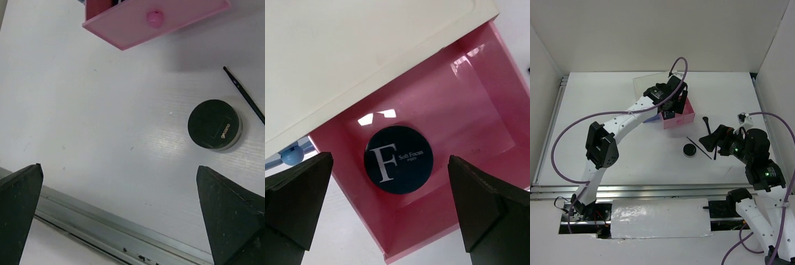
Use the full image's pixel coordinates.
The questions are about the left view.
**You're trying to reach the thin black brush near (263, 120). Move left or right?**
Right.

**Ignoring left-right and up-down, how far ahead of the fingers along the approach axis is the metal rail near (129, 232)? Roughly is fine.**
0.08m.

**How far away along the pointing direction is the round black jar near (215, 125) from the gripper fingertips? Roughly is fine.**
0.14m.

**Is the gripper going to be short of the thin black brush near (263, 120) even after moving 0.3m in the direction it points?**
No.

